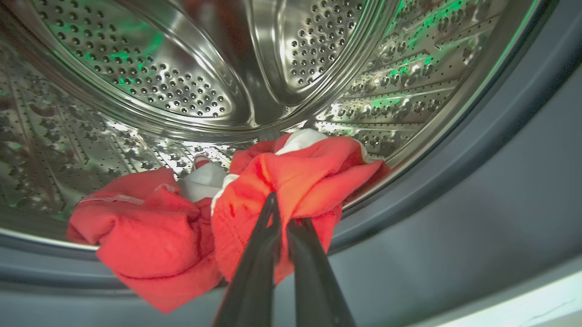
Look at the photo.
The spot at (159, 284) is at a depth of 138 millimetres.
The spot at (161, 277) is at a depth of 141 millimetres.
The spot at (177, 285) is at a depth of 141 millimetres.
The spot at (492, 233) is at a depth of 117 millimetres.
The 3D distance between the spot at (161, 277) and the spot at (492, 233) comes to 199 millimetres.
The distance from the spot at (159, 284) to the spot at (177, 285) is 11 millimetres.
